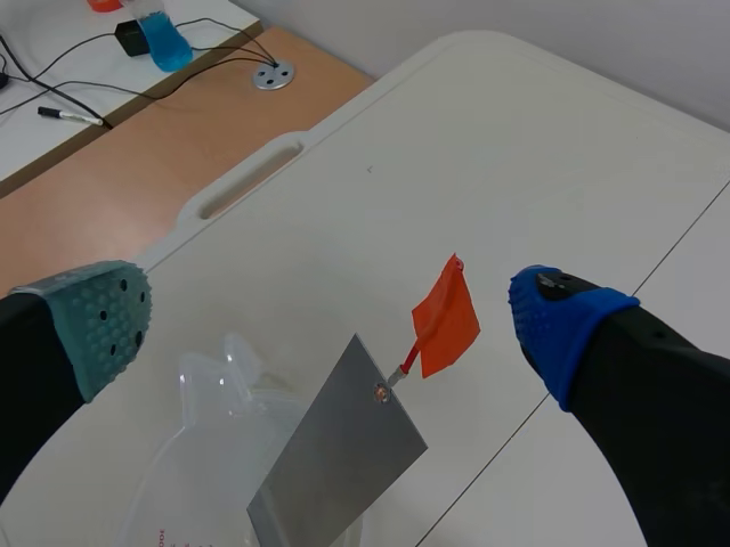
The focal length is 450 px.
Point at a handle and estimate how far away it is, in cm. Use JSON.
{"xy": [221, 194], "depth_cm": 37.2}
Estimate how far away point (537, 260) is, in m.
0.309
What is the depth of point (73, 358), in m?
0.087
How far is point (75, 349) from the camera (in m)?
0.087
